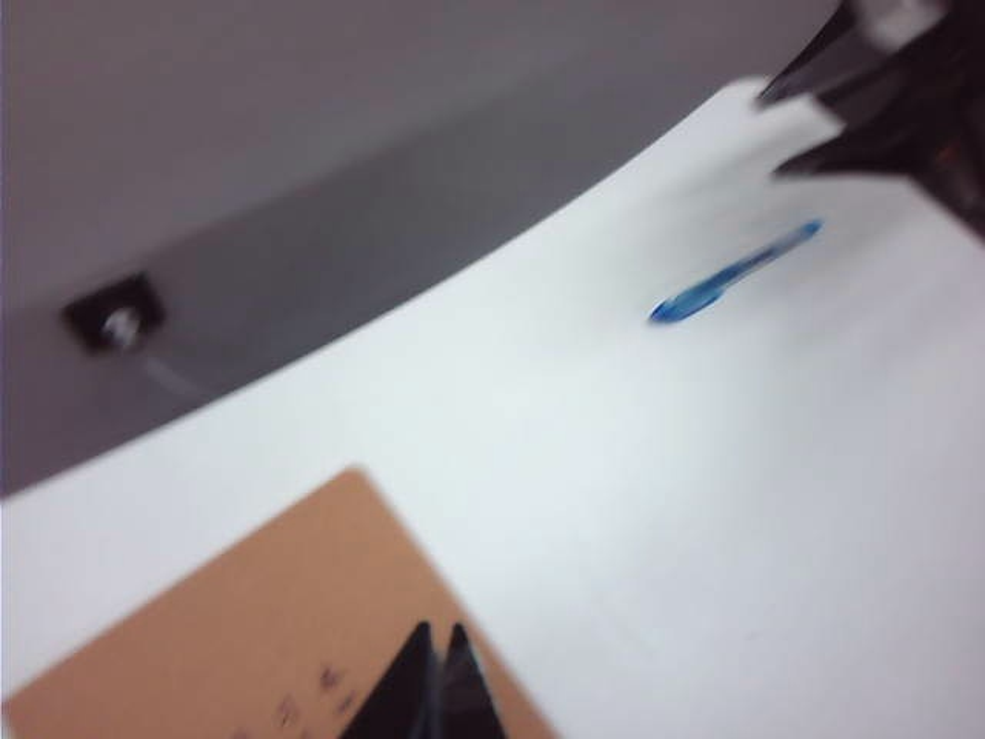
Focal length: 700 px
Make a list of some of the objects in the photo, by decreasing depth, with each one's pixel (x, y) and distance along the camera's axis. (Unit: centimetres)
- black power outlet: [133, 300], 75.1 cm
- blue pen: [710, 290], 44.9 cm
- brown cardboard box: [285, 633], 32.5 cm

